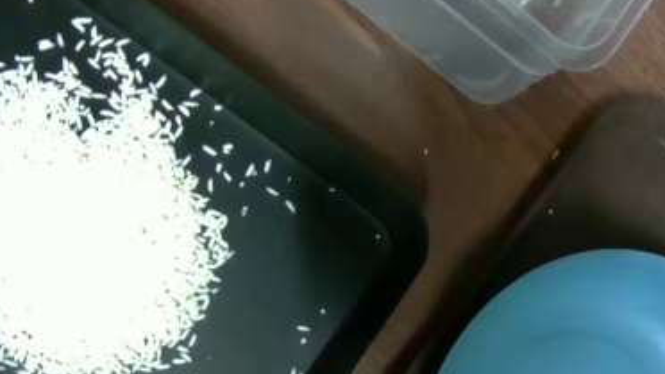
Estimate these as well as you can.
Operator: Which sits closer to the camera, point x=526, y=97 or point x=581, y=262, in this frame?
Robot: Point x=581, y=262, it seems.
Operator: How much distance lies between point x=524, y=199 and point x=581, y=262, point to point, in centimetres?
Robot: I'd say 5.3 centimeters.
Operator: What is the distance between the camera and point x=562, y=197, in centimetres?
Robot: 31.3 centimeters.
Operator: From the camera, how far is point x=524, y=199, in centimetres?
Robot: Depth: 31.3 centimeters.
Operator: Under 10 centimeters from the camera, point x=617, y=97? Answer yes or no.
Robot: No.
Operator: Estimate the distance between the camera and point x=313, y=217. Give it in centimetres.
Robot: Estimated at 29.5 centimeters.
Operator: In this picture, how far from the camera is point x=113, y=170, in centimetres?
Robot: 28.8 centimeters from the camera.
